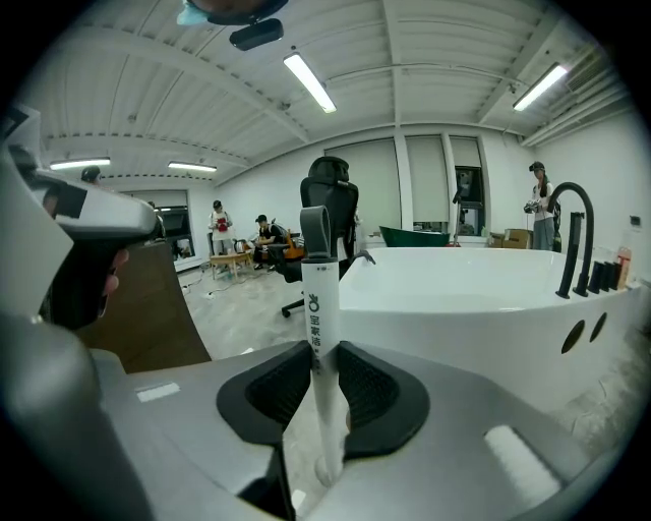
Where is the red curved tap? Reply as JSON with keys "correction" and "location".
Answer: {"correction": "The curved tap is black, not red.", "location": "on the right, at the edge of the bathtub"}
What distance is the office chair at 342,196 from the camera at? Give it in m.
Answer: 0.90 metres
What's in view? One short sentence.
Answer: In view are a white stick-like object with a grey top in the gripper, a white bathtub with a tap, an office chair, a green tub, cardboard boxes, windows, ceiling lights and several people.
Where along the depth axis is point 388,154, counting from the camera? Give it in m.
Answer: 2.59 metres
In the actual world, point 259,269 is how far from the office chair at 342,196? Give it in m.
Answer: 2.61 metres
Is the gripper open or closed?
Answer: Closed on a white object
